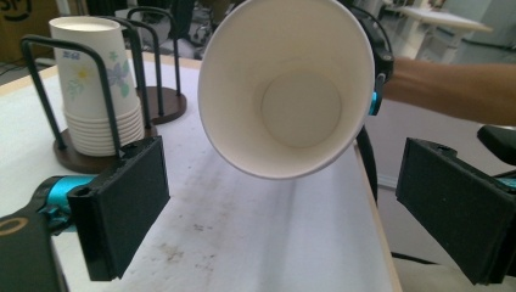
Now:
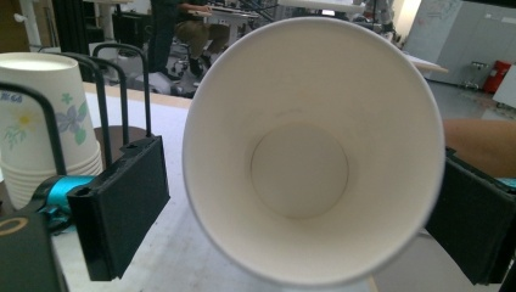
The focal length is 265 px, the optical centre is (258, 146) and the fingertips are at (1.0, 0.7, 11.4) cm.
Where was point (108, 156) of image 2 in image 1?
[147, 112]
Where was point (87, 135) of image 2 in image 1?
[129, 90]
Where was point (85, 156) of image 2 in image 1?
[130, 108]
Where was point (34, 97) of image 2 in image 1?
[89, 54]
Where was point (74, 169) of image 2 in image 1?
[122, 118]
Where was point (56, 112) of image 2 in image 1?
[106, 67]
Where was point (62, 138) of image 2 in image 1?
[112, 90]
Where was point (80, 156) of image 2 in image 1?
[126, 107]
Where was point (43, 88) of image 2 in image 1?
[95, 46]
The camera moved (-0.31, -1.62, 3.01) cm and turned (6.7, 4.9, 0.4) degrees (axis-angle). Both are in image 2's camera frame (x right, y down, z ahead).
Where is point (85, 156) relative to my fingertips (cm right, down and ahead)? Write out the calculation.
Same point in image 1: (130, 108)
Lens distortion: small
Without the rotation = (130, 108) rotated by (-6.7, -4.9, -0.4) degrees = (102, 139)
Shift in x = 102 - 85 = 17 px
Pixels from centre = 102 - 258 = -156 px
Depth = (focal length * move right - pixels from centre * move ahead) / shift = (265 * (-0.31) - (-156) * 3.01) / 17 = (-82.15 - (-469.56)) / 17 = 387.41 / 17 = 22.8 cm
Right of the camera = (x - centre x) * depth / focal length = (85 - 258) * 22.8 / 265 = -14.9 cm
Down from the camera = (y - centre y) * depth / focal length = (156 - 146) * 22.8 / 265 = 0.9 cm
Offset = (right, down, depth) - fingertips = (-14.9, 0.9, 22.8) - (1.0, 0.7, 11.4) = (-15.9, 0.2, 11.4) cm
Between the fingers? no
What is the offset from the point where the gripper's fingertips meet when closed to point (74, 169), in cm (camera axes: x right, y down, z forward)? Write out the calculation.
Same point in image 1: (122, 118)
Lens distortion: small
Without the rotation = (122, 118) rotated by (-6.7, -4.9, -0.4) degrees = (93, 150)
Shift in x = 93 - 74 = 19 px
Pixels from centre = 93 - 258 = -165 px
Depth = (focal length * move right - pixels from centre * move ahead) / shift = (265 * (-0.31) - (-165) * 3.01) / 19 = (-82.15 - (-496.65)) / 19 = 414.5 / 19 = 21.8 cm
Right of the camera ~ -15.3 cm
Down from the camera ~ 2.0 cm
Offset = (right, down, depth) - fingertips = (-15.3, 2.0, 21.8) - (1.0, 0.7, 11.4) = (-16.3, 1.3, 10.4) cm
Between the fingers? no
